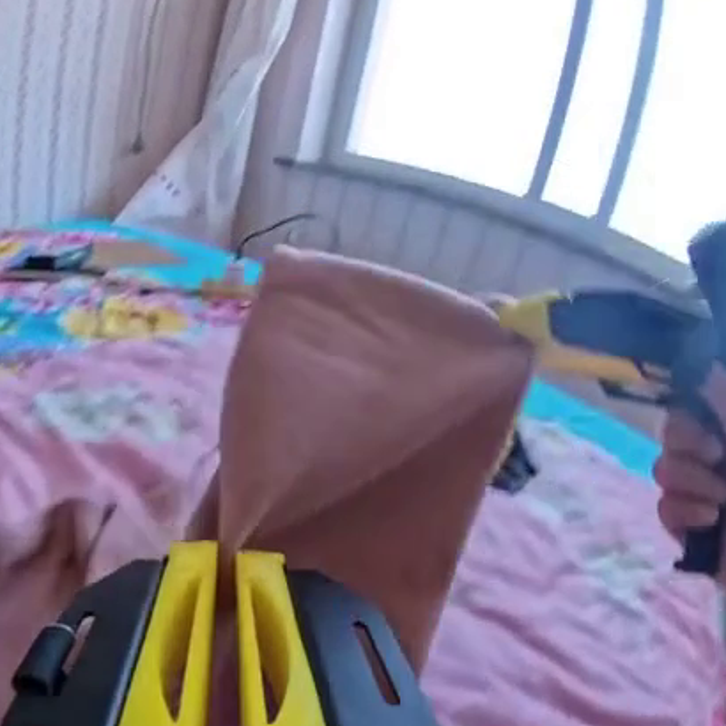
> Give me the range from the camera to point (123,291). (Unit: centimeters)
91.0 cm
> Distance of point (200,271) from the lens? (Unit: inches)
46.5 in
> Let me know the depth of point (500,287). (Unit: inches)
66.2 in
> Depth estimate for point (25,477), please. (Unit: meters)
0.341 m
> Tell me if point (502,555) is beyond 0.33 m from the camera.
yes
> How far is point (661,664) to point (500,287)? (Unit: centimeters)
140.2 cm
